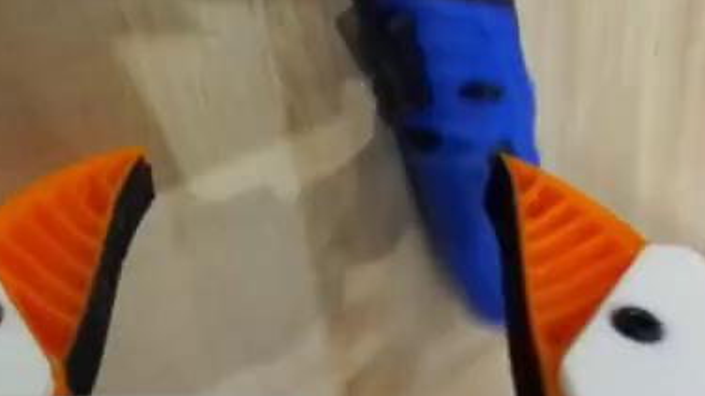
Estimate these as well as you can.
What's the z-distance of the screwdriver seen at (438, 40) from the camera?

0.209 meters.

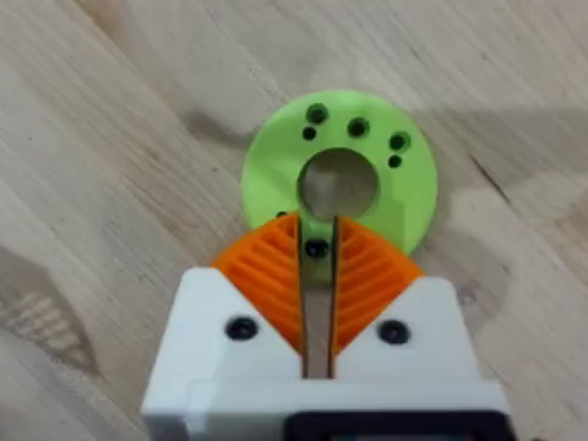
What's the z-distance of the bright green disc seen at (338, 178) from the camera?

0.219 meters.

